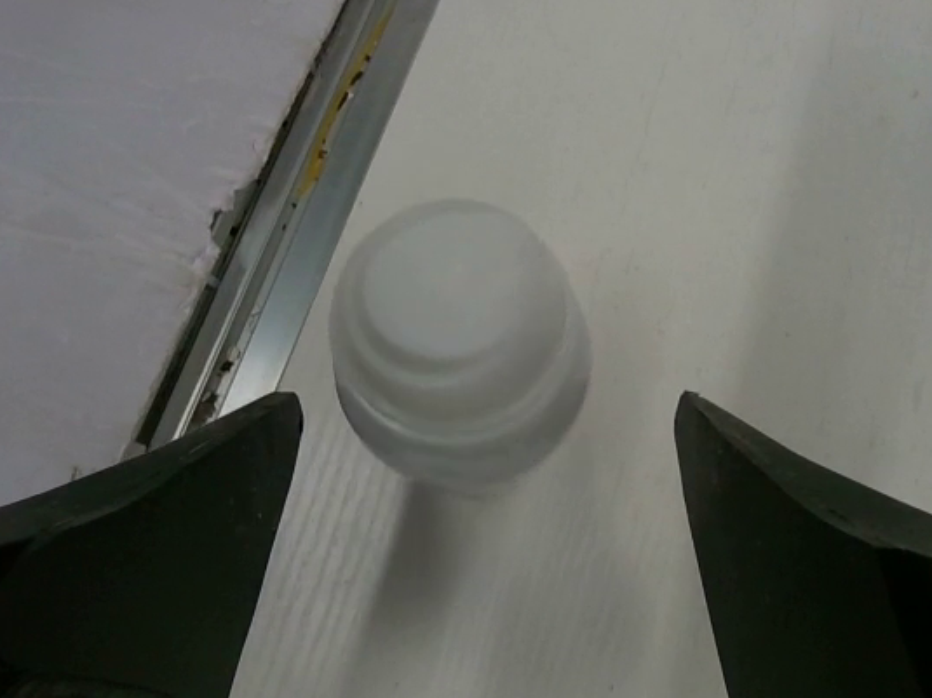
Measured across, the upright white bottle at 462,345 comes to 0.09 meters.
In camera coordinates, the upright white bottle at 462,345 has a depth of 0.23 meters.
